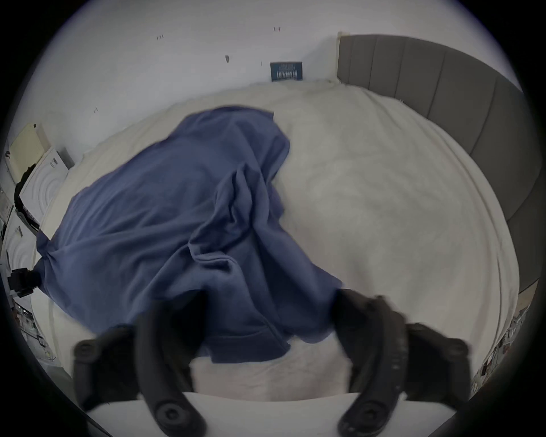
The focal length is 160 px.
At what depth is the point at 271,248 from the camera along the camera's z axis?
101mm

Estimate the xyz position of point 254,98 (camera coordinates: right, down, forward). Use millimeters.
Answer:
(-53, -346, 380)

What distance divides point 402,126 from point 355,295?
1.233 ft

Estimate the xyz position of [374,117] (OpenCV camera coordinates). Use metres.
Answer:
(0.218, -0.219, 0.259)

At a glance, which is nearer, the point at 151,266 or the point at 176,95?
the point at 151,266

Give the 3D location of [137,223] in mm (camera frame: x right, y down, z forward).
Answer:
(-136, 5, 125)

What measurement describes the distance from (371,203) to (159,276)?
19.8 centimetres

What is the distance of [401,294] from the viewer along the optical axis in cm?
9.8

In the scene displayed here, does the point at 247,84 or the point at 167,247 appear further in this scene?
the point at 247,84

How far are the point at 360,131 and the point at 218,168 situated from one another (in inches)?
9.40

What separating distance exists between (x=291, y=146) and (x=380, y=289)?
19.7 centimetres

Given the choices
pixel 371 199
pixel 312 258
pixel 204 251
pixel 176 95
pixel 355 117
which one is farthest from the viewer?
pixel 176 95

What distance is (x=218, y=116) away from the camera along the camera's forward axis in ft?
0.579

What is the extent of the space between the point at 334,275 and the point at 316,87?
61.7cm

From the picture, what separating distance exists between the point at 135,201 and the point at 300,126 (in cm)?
26.5

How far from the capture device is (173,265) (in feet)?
0.307

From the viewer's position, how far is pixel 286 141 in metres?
0.205

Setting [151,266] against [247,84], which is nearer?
[151,266]

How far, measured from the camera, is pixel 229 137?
0.163 m

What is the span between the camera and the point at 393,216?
0.139 meters

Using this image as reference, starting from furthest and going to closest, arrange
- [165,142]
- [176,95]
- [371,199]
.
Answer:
[176,95]
[165,142]
[371,199]

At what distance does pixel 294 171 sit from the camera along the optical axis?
181mm

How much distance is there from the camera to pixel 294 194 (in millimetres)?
162
